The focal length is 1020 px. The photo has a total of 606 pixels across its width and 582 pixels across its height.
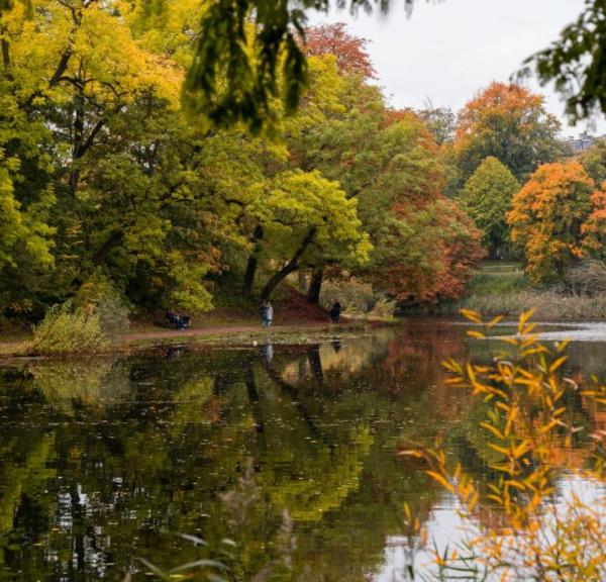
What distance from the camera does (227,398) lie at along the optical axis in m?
18.6

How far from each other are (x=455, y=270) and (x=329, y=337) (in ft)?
89.4

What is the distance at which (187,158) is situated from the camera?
1455 inches

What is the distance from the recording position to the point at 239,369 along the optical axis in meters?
24.5

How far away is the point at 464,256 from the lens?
217ft

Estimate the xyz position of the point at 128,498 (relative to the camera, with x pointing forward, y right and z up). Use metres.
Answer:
(10.08, -1.73, -2.06)

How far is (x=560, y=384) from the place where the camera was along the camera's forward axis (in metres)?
21.0

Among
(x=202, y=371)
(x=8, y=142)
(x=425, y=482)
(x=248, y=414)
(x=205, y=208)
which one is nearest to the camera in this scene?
(x=425, y=482)

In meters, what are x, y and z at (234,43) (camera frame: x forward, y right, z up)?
(4.93, -0.33, 1.20)

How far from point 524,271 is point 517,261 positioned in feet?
36.5

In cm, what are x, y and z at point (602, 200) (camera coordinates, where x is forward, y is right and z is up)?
(6344, 1871, 565)

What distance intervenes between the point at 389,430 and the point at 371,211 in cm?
3183

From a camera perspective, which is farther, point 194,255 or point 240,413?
point 194,255

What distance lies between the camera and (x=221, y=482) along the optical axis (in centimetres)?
1071

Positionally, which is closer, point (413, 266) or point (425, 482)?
point (425, 482)

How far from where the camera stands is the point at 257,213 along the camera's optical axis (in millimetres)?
39688

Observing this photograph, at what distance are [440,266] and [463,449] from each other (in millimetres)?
36512

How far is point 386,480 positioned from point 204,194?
27.9 metres

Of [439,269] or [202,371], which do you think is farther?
[439,269]

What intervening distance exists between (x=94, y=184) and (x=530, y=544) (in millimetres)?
32254

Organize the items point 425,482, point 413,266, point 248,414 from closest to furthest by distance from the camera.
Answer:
point 425,482 < point 248,414 < point 413,266

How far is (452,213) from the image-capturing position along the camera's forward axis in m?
53.6

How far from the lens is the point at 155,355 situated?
2895cm
